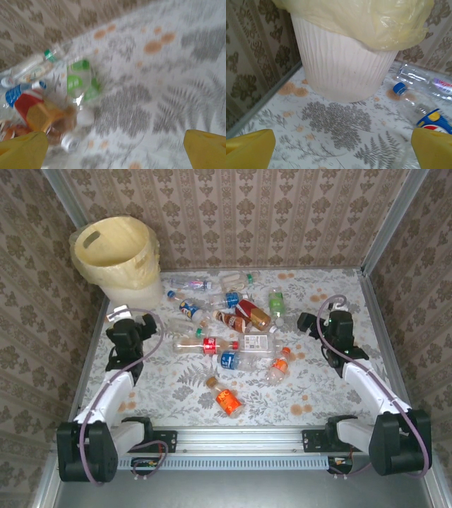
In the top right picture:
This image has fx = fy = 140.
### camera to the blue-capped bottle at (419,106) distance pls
14 inches.

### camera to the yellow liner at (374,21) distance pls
6 inches.

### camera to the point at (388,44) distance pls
7 inches.

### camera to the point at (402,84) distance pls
13 inches.

